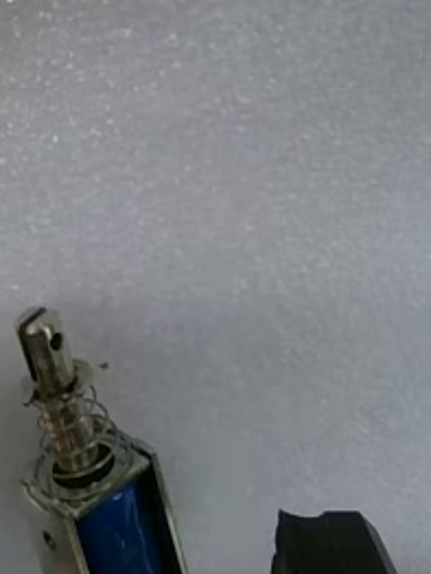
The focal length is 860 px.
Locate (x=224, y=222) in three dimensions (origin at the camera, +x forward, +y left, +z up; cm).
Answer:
(11.4, -0.1, 0.9)

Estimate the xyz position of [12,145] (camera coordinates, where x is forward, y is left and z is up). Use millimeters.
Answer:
(104, 25, 17)

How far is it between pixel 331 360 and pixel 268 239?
0.83 inches

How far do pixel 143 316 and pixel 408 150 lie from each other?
4.1cm

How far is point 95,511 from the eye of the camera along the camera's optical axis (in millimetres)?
114

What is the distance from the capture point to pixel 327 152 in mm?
112

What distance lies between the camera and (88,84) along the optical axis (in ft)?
0.334

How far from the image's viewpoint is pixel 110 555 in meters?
0.116

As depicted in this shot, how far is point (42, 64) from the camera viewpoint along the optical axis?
10.0 cm

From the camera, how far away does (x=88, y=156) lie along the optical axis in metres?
0.106

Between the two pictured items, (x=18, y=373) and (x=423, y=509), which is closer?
(x=18, y=373)

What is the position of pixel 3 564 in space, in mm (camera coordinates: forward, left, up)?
(134, 32, -41)

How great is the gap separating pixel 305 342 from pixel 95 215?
0.115 ft

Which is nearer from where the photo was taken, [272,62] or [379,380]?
[272,62]

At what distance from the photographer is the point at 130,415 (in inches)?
4.94

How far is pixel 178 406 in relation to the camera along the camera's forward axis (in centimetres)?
12.6

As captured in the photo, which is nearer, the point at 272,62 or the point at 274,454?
the point at 272,62

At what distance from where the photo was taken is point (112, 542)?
0.380 ft

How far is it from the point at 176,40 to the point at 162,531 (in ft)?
0.212

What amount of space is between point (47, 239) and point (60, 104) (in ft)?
0.061

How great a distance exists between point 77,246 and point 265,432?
4.0cm
